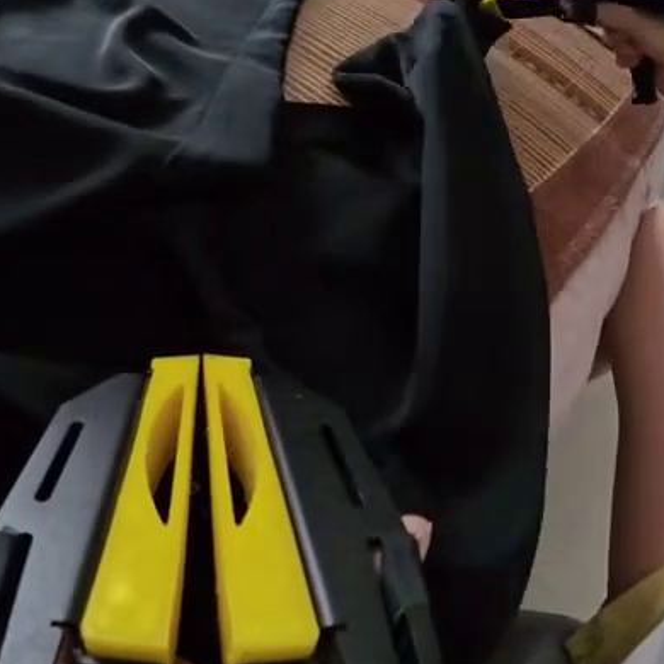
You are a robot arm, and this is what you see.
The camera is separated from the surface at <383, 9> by 47.1 cm.
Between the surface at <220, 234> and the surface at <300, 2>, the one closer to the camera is the surface at <220, 234>.
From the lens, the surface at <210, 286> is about 18.7 cm away.
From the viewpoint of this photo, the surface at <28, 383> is 13.3 cm away.
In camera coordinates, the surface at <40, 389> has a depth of 13.4 cm.
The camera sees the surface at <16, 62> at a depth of 23.8 cm.
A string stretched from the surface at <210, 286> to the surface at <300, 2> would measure 37.6 cm.
